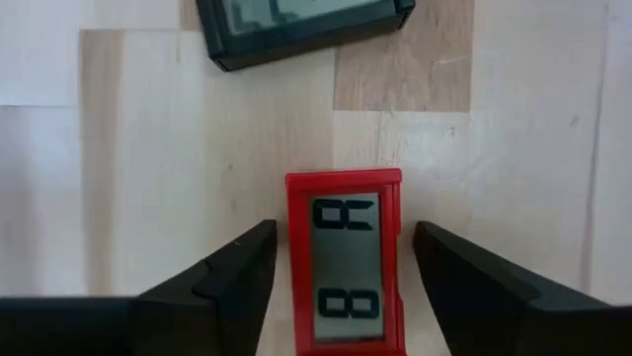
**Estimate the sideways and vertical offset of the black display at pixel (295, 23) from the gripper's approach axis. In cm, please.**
left by 1.6 centimetres; up by 6.6 centimetres

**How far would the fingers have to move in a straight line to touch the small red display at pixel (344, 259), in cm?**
1.5 centimetres

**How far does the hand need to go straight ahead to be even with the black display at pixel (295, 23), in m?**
0.010 metres

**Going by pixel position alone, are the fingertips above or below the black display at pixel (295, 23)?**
below

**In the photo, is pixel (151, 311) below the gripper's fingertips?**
yes

